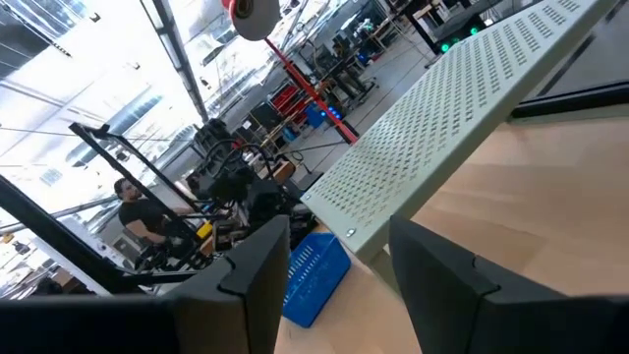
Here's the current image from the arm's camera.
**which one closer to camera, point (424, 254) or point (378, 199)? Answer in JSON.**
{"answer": "point (424, 254)"}

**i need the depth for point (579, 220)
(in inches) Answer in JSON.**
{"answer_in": 11.3}

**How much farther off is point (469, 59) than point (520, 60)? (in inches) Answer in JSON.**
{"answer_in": 4.1}

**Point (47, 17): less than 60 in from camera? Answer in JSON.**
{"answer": false}

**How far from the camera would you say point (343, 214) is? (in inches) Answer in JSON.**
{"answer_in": 11.2}

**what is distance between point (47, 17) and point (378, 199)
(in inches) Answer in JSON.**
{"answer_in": 112.2}

